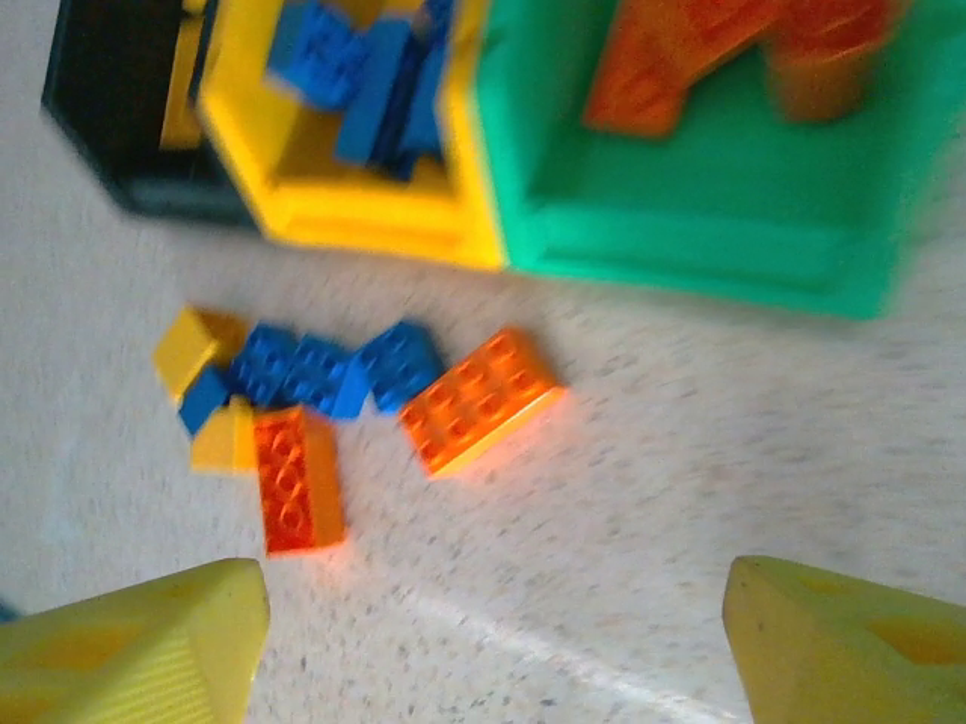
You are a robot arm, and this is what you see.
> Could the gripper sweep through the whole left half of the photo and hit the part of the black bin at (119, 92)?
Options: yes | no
yes
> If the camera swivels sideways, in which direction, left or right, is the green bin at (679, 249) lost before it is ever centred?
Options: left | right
left
